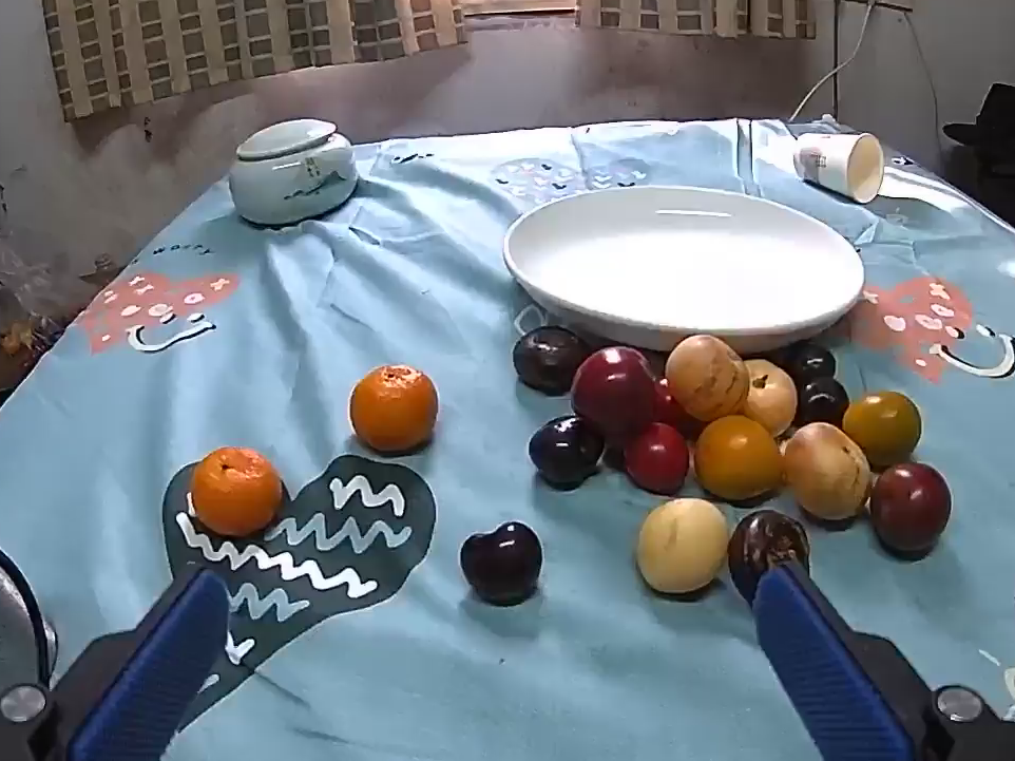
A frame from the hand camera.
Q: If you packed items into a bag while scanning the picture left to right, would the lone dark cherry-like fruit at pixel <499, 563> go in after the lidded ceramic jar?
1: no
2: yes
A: 2: yes
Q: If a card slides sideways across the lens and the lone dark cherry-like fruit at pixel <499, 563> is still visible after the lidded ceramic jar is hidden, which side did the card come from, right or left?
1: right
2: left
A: 2: left
